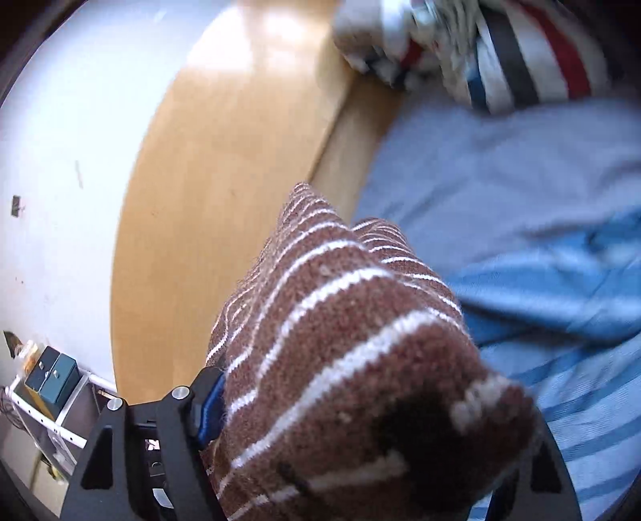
Input: Which sits closer to the camera, the surface at x=188, y=180 or the surface at x=428, y=172, in this frame? Answer in a sentence.
Output: The surface at x=428, y=172 is the nearer one.
Input: Depth of the surface at x=251, y=249 from the viewer? (Unit: inches) Answer in a sentence.
Output: It's about 16.6 inches away.
Input: Camera-to-surface at x=131, y=362 range? (Unit: inches) Tell me briefly.
Output: Approximately 15.9 inches.
Input: How far are the surface at x=188, y=180 and the surface at x=227, y=195 from each other? (Unit: inches) Tell me briefly.
Output: Looks like 3.1 inches.
